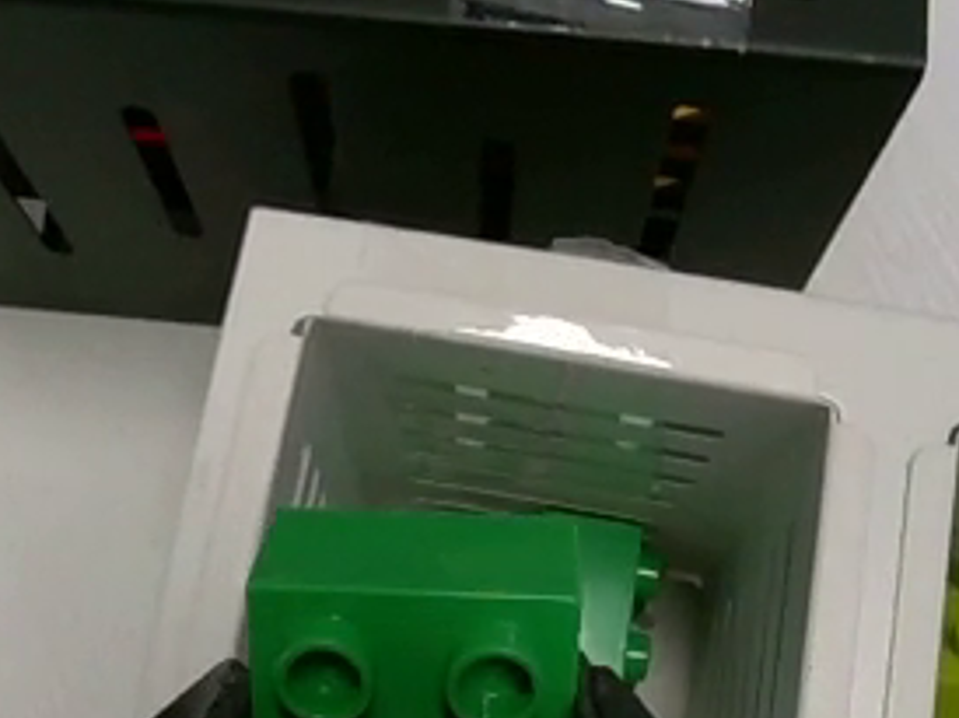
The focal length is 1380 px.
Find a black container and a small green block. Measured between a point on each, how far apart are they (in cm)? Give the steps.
Black container: at (71, 85), depth ≈ 22.6 cm
Small green block: at (414, 639), depth ≈ 13.5 cm
Difference across the image ≈ 10.5 cm
Depth difference = 22.6 - 13.5 = 9.1 cm
Distance = √(difference across the image² + depth difference²) = √(10.5² + 9.1²) = 13.9 cm
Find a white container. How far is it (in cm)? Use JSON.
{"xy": [803, 446], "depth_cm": 19.9}
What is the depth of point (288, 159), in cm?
24.5
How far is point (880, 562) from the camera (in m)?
0.182
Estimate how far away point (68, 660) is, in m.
0.310
